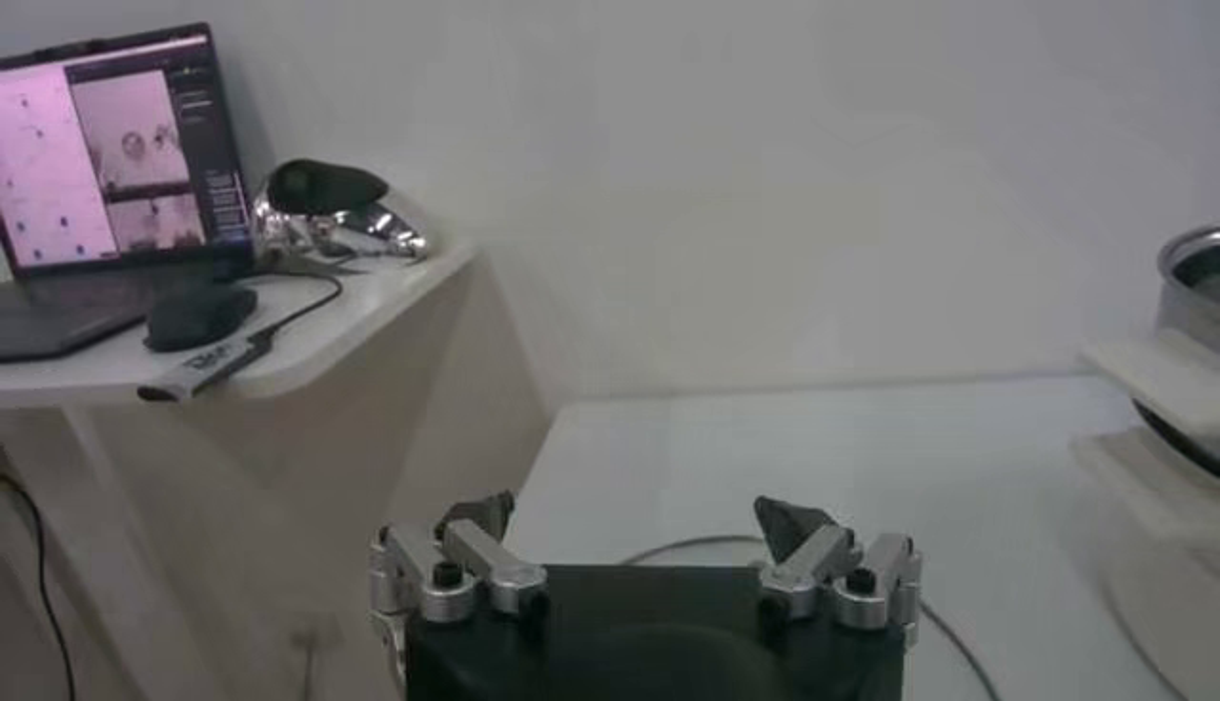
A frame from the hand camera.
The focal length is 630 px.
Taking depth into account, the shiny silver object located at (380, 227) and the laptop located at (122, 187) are 34.5 centimetres apart.
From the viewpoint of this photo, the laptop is 72.6 centimetres away.
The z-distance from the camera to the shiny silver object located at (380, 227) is 65.2 centimetres.
